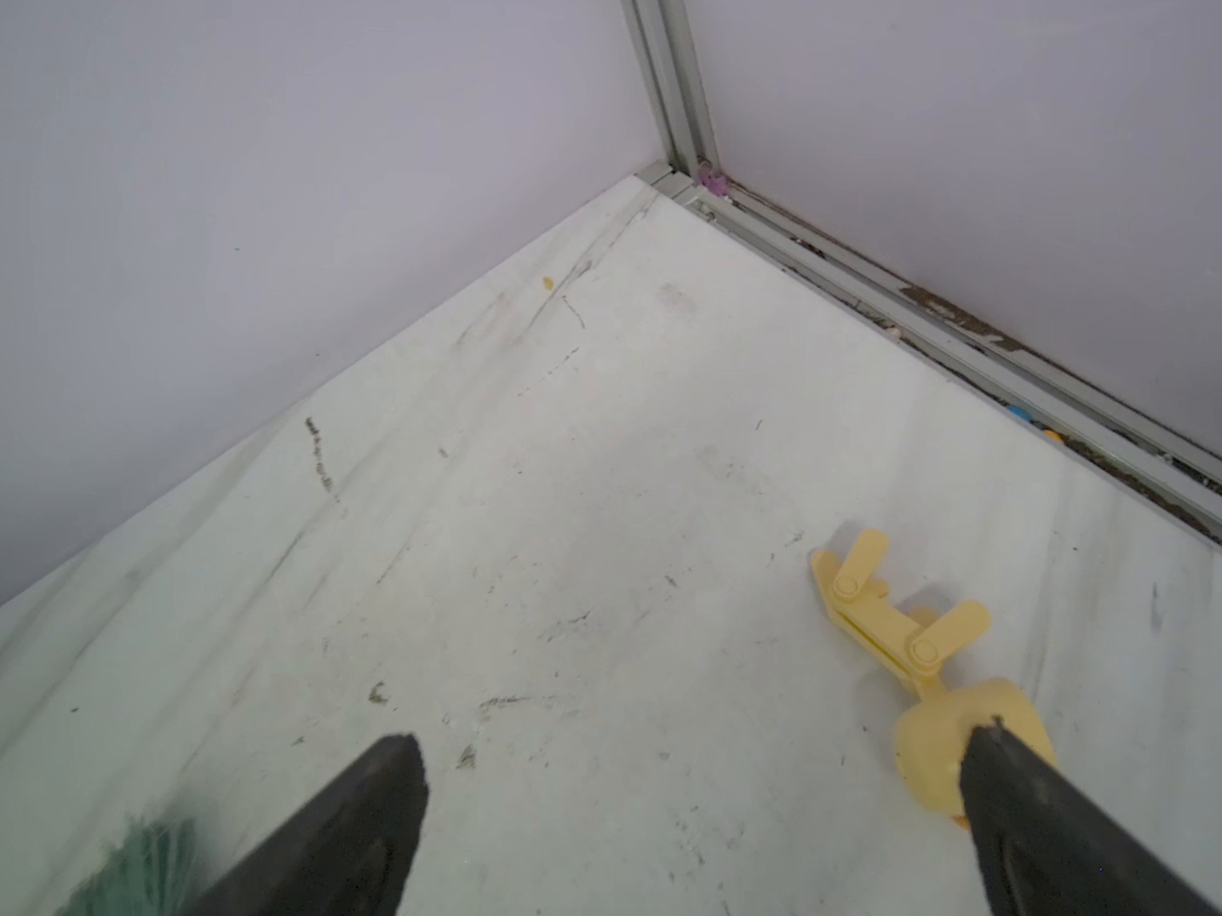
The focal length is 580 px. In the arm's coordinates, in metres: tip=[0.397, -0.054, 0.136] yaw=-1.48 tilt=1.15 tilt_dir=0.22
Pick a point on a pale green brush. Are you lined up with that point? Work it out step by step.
Pale green brush: pixel (130, 897)
Where the gripper would land if lowered vertically: (786, 836)
Error right in the picture ≈ -0.240 m
Error up in the picture ≈ -0.012 m
Picture right, in the arm's axes = (cos(yaw), sin(yaw)) = (cos(-1.48), sin(-1.48)) = (0.091, -0.996)
Picture up, in the arm's axes = (-sin(yaw), cos(yaw)) = (0.996, 0.091)
Move = error right × picture right + error up × picture up = -0.240 × (0.091, -0.996) + (-0.012) × (0.996, 0.091) = (-0.034, 0.238) m
Target = tip + move = (0.397, -0.054) + (-0.034, 0.238) = (0.363, 0.184) m
Distance to move = √((-0.034)² + 0.238²) = 0.240 m
Lined up (within 0.02 m)? 0.240 ≥ 0.02, so no
